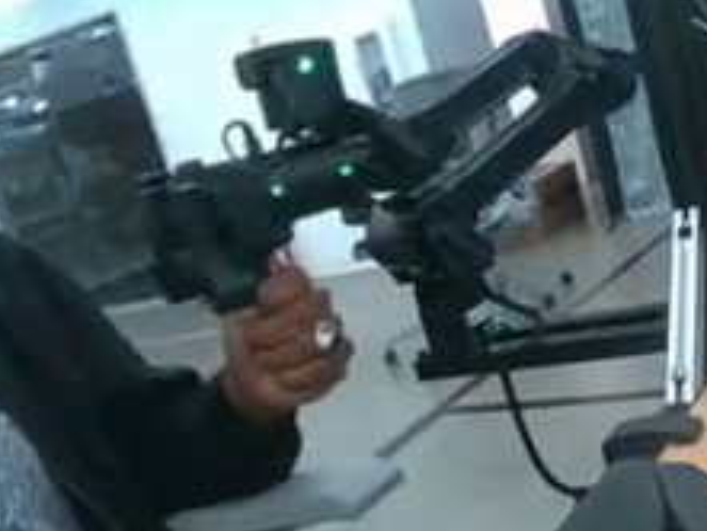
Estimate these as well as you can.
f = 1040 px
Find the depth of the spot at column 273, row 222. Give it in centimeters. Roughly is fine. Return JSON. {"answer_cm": 74}
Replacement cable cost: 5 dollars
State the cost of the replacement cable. The replacement cable costs 5 dollars.
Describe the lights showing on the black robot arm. The black arm has small glowing green lights on it.
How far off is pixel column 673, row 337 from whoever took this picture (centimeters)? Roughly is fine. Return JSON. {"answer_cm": 69}
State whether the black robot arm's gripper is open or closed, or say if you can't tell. Can't tell from this view
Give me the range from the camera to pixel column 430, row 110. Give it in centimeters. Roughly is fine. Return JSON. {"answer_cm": 81}
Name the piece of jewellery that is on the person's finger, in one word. Ring
